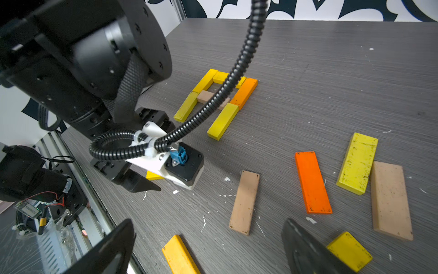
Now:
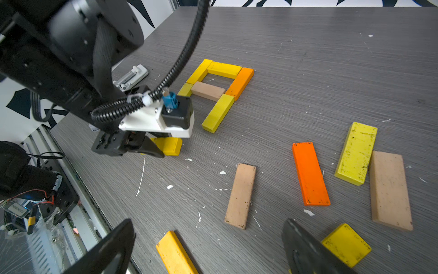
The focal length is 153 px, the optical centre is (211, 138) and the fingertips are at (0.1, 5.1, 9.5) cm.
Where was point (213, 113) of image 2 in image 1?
[218, 121]
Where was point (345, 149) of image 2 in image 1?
[346, 159]
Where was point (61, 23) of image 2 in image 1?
[89, 50]
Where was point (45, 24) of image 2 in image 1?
[70, 47]
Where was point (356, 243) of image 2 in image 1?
[357, 252]
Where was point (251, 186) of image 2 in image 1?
[254, 193]
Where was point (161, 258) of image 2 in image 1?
[167, 261]
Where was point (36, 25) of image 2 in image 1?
[60, 48]
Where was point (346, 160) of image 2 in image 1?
[347, 170]
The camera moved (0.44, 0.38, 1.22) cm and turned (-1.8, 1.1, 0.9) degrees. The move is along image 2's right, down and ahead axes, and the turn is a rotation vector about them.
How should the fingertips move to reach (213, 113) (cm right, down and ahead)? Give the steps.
Same point in image 1: (218, 121)
Lens distortion: small
Without the rotation = (218, 121) rotated by (1.8, -1.1, -0.9) degrees = (215, 116)
Shift in y = 116 - 113 = 3 px, too small to triangulate
Estimated depth ≈ 33.0 cm
Right of the camera ≈ 0.3 cm
Down from the camera ≈ -5.0 cm
From the fingertips = (right, down, depth) - fingertips = (0.3, -5.0, 33.0) - (0.1, 5.1, 9.5) = (0.2, -10.1, 23.5) cm
Would the fingertips close on that exact spot? no
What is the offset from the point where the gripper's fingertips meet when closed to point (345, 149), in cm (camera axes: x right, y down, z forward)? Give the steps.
Same point in image 1: (346, 159)
Lens distortion: small
Without the rotation = (346, 159) rotated by (1.8, -1.1, -0.9) degrees = (341, 152)
Shift in x = 341 - 345 = -4 px, too small to triangulate
Estimated depth ≈ 22.6 cm
Right of the camera = (x - centre x) × depth / focal length = (345 - 211) × 22.6 / 153 = 19.8 cm
Down from the camera = (y - centre y) × depth / focal length = (149 - 138) × 22.6 / 153 = 1.6 cm
From the fingertips = (right, down, depth) - fingertips = (19.8, 1.6, 22.6) - (0.1, 5.1, 9.5) = (19.7, -3.5, 13.1) cm
Would the fingertips close on that exact spot? no
